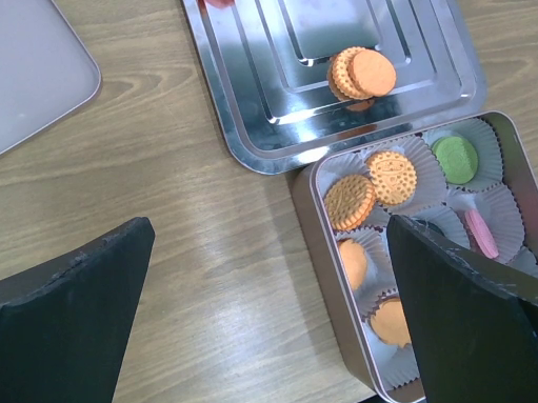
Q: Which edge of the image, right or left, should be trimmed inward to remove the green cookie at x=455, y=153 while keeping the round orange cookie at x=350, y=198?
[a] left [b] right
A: [b]
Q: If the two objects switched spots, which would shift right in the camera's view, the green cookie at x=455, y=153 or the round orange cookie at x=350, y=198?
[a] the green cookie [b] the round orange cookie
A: [b]
